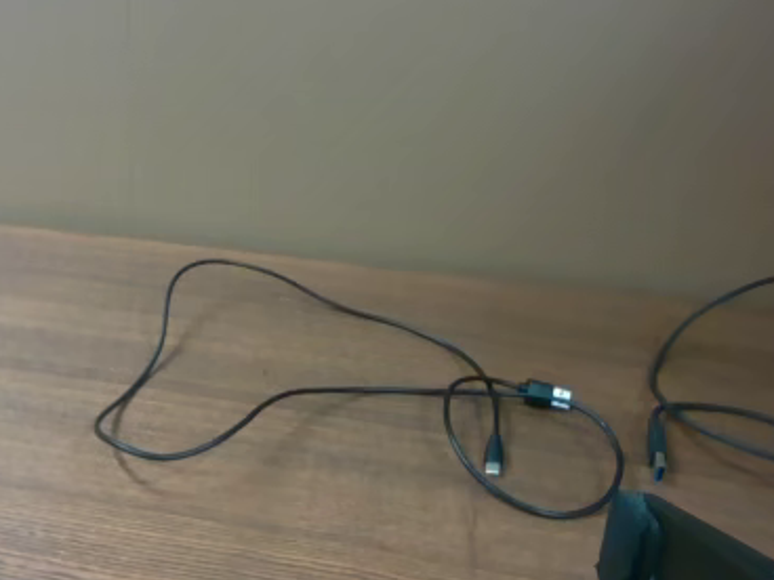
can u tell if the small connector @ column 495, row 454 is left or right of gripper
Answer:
Right.
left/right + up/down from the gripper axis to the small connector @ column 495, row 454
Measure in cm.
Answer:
Right by 11.8 cm, down by 19.0 cm.
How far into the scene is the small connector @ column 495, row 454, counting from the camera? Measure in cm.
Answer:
~39.7 cm.
